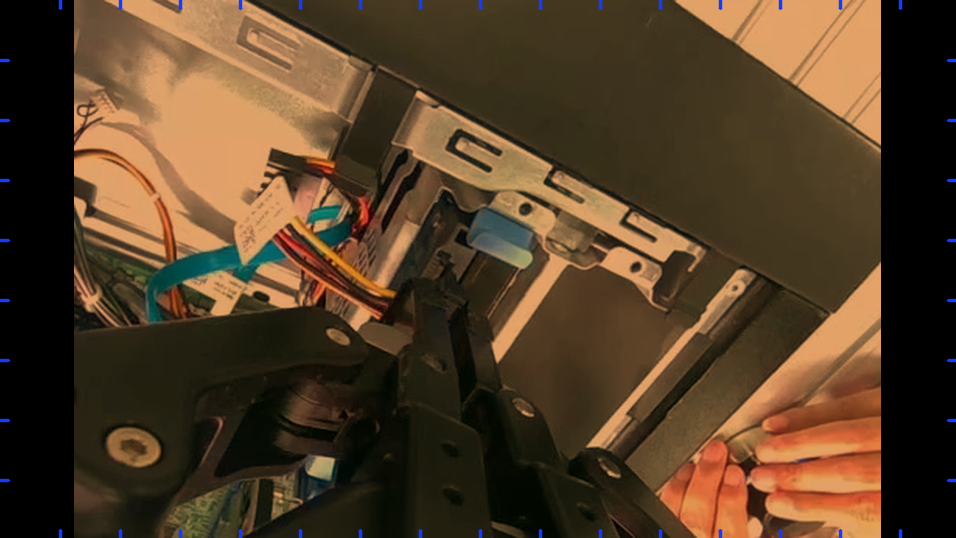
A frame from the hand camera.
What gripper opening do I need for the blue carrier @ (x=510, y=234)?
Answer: 0.01 meters
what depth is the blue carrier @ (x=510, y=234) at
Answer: 0.15 meters
